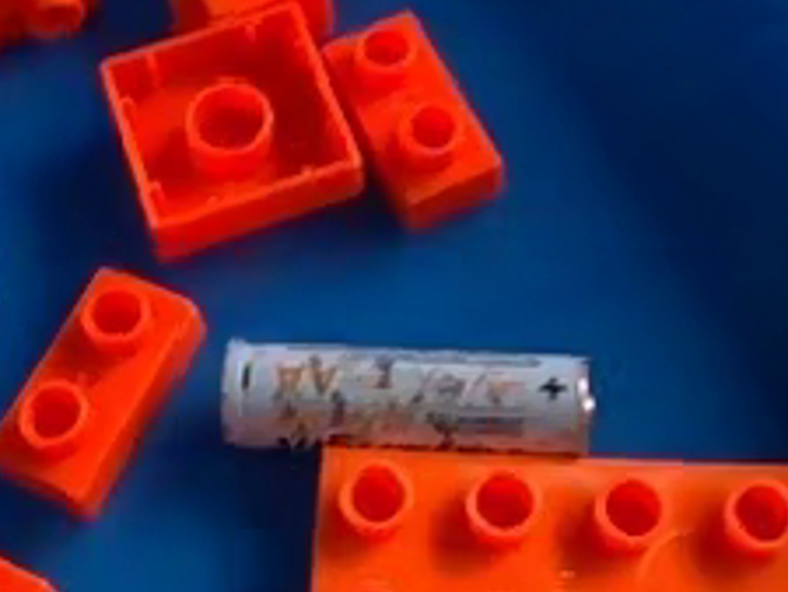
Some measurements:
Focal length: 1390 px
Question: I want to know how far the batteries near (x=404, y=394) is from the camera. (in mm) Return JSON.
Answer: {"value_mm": 176}

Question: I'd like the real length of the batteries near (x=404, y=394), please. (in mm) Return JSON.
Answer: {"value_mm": 47}

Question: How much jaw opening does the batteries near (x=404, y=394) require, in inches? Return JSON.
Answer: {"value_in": 0.5}

